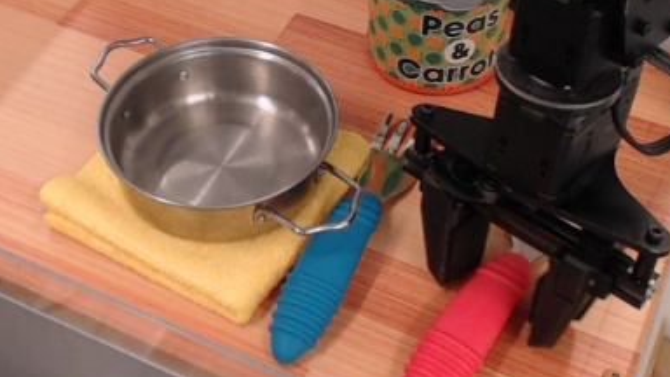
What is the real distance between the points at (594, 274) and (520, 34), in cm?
8.8
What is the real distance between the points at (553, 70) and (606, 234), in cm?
6.1
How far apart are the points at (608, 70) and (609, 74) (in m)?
0.003
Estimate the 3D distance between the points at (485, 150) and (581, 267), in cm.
5.3
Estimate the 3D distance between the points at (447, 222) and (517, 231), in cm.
2.6
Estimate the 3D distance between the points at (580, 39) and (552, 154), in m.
0.045
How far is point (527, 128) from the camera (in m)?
0.349
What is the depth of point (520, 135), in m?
0.353
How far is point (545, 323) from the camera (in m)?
0.381
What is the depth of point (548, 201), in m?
0.357
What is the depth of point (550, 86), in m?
0.335
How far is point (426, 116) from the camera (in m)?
0.395
